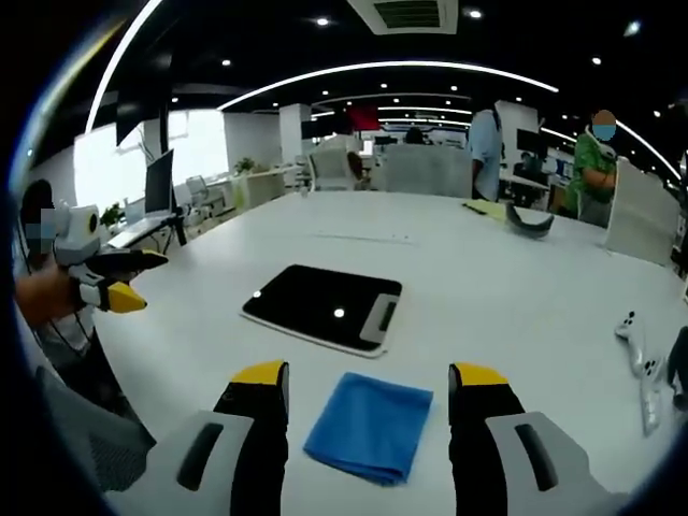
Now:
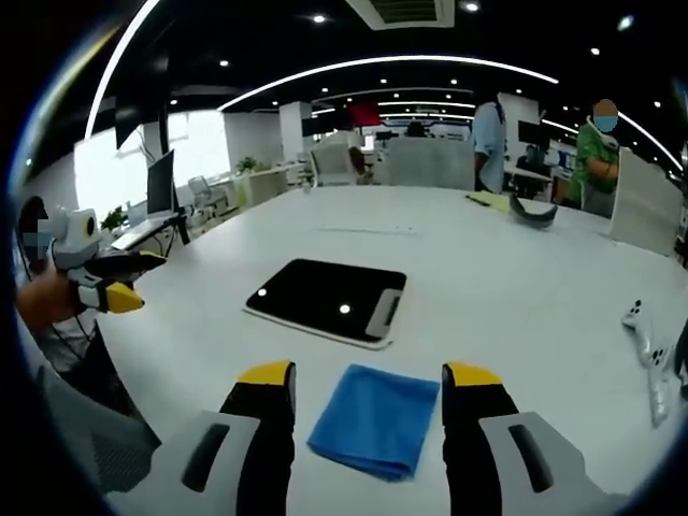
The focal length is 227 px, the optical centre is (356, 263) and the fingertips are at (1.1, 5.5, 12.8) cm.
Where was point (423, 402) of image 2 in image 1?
[416, 410]
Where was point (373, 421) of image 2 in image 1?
[368, 428]
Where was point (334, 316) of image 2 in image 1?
[329, 321]
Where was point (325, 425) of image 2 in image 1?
[320, 431]
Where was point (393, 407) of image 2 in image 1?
[387, 415]
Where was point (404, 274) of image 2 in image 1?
[400, 283]
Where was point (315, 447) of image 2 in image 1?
[311, 453]
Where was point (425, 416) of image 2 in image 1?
[418, 423]
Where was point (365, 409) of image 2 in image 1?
[359, 416]
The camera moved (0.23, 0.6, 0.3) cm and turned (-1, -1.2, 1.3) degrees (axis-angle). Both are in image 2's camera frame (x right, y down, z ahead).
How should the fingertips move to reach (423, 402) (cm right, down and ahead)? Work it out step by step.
In image 1: (416, 410)
Lens distortion: too large to triangulate
Estimated depth ≈ 16.7 cm
Right of the camera ≈ 5.8 cm
Down from the camera ≈ 12.2 cm
Offset = (right, down, depth) − fingertips = (5.8, 12.2, 16.7) − (1.1, 5.5, 12.8) = (4.7, 6.7, 3.9) cm
Would the fingertips close on that exact spot? no
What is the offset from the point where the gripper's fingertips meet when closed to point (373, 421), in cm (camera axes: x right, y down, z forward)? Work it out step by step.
In image 1: (368, 428)
Lens distortion: too large to triangulate
Estimated depth ≈ 15.9 cm
Right of the camera ≈ 1.4 cm
Down from the camera ≈ 13.5 cm
Offset = (right, down, depth) − fingertips = (1.4, 13.5, 15.9) − (1.1, 5.5, 12.8) = (0.3, 8.0, 3.1) cm
Would the fingertips close on that exact spot? no
